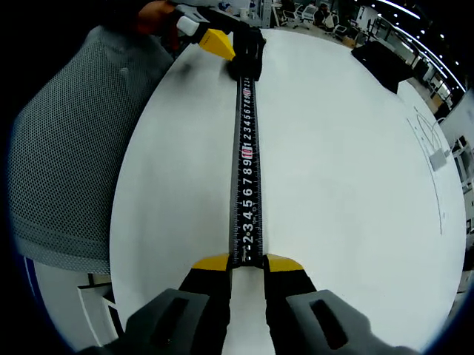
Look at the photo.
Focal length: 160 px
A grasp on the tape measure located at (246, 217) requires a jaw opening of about 2.5 cm.
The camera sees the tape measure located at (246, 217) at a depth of 12.8 cm.
